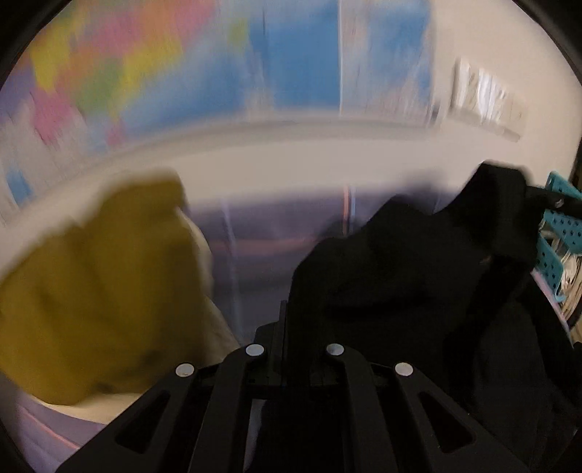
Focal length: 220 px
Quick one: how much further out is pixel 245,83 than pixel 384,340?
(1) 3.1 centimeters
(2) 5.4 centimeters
2
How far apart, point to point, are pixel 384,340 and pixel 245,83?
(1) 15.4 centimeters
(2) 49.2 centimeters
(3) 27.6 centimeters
3
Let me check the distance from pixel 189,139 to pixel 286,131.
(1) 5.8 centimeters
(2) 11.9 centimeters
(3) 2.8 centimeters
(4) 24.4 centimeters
2
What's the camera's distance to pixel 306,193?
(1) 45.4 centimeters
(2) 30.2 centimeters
2
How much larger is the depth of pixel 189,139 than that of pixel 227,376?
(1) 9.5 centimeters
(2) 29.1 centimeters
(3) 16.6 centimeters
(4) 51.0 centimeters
3
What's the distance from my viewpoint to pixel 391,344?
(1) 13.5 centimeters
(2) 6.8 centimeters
1
